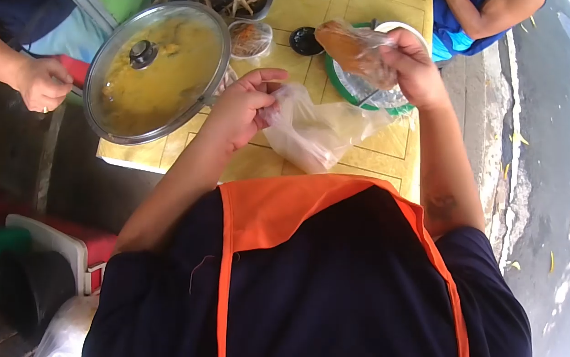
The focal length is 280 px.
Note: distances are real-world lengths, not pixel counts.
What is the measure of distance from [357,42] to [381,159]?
317mm

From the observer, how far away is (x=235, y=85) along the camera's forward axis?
0.35 m

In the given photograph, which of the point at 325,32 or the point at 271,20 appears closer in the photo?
the point at 325,32

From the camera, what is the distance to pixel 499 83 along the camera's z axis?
1.51 m

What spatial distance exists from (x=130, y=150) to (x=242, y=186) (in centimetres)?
38.1

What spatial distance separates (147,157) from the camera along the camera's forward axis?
0.54 meters

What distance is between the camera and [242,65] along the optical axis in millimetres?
595

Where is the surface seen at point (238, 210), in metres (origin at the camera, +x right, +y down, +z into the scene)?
(-0.046, 0.030, 0.273)

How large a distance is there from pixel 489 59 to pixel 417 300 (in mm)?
2189

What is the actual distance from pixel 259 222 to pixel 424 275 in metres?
0.16

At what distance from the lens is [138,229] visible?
315 millimetres

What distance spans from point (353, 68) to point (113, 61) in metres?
0.51

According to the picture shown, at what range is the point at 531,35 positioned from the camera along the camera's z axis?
1.57 meters

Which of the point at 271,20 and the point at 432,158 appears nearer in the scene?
the point at 432,158

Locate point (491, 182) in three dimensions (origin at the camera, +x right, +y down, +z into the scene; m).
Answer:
(1.332, -0.007, 1.478)

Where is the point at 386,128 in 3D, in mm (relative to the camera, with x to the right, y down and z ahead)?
(221, -114, 589)

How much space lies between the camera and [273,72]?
14.31 inches

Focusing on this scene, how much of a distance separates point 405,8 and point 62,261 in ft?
4.53

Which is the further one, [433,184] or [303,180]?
[433,184]

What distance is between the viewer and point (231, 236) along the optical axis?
0.812 ft

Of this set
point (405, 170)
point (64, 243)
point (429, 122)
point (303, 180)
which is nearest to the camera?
point (303, 180)

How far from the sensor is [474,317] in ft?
0.55

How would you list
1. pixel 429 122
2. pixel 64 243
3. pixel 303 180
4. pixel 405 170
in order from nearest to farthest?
1. pixel 303 180
2. pixel 429 122
3. pixel 405 170
4. pixel 64 243
